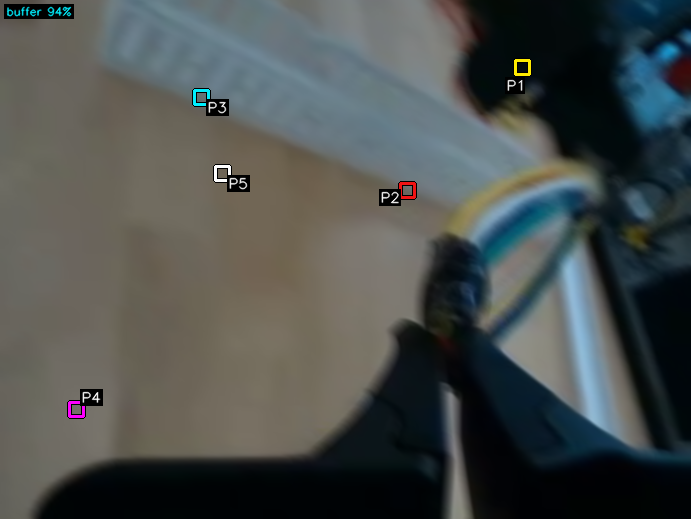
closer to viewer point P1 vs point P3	Point P1
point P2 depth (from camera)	0.378 metres
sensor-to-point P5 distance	0.284 metres
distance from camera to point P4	0.200 metres
